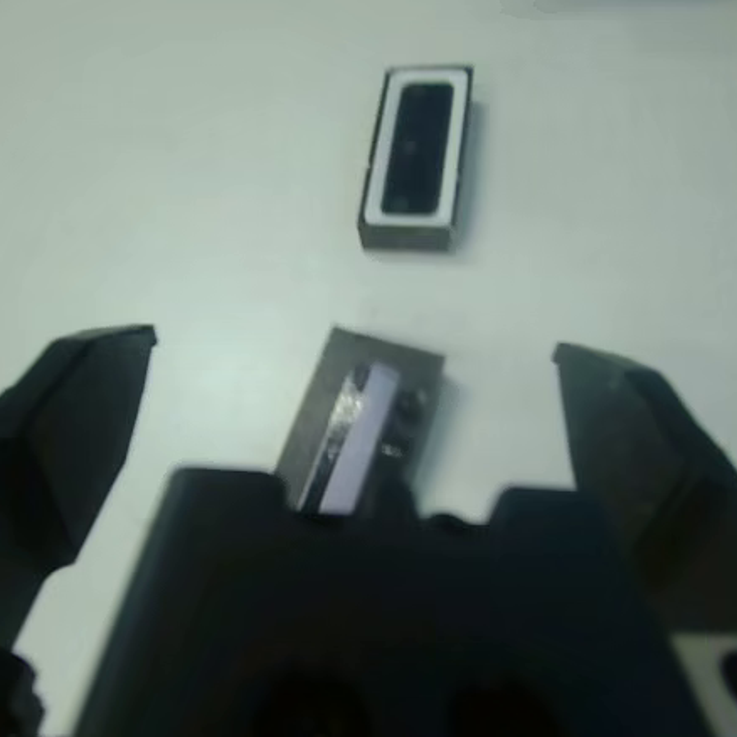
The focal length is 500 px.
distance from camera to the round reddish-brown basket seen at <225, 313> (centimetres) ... No round reddish-brown basket visible.
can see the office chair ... No.
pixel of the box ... <419, 153>
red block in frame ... No.
